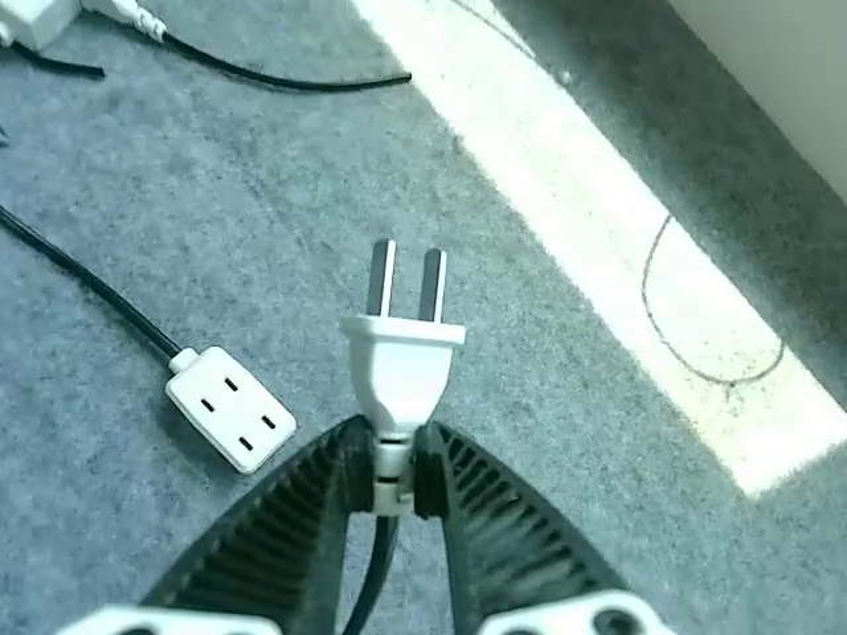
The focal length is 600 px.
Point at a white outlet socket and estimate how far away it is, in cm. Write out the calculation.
Position in the image: (230, 409)
Edge pixels: (177, 354), (274, 452)
Size in the image = sqrt((274 - 177)^2 + (452 - 354)^2) = 138 px
Actual size ≈ 5.8 cm
Depth = focal length * actual size / size in the image = 600 * 5.8 / 138 = 25.2 cm
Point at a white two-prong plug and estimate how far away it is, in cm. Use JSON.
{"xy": [402, 351], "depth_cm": 12.7}
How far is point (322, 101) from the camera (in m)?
0.307
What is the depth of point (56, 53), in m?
0.279
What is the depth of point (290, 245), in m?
0.283
